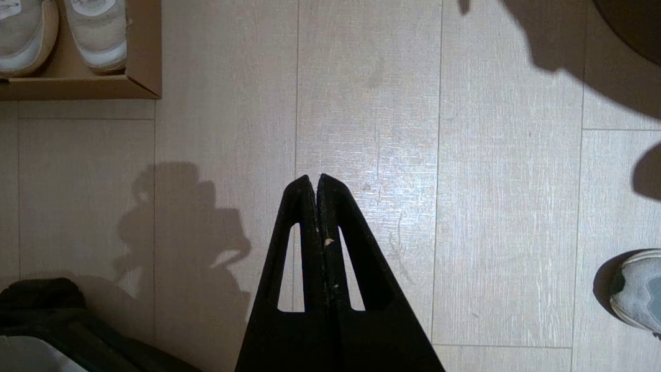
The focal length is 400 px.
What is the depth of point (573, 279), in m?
0.57
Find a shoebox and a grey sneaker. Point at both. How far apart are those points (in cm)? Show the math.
Shoebox: pixel (68, 88), depth ≈ 50.2 cm
Grey sneaker: pixel (646, 293), depth ≈ 51.3 cm
Offset in the image plane ≈ 78.6 cm
Depth offset = 51.3 − 50.2 = 1.1 cm
Distance = √(offset in the image plane² + depth offset²) = √(78.6² + 1.1²) = 78.6 cm
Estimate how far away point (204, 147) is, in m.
0.58
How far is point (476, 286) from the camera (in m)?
0.58
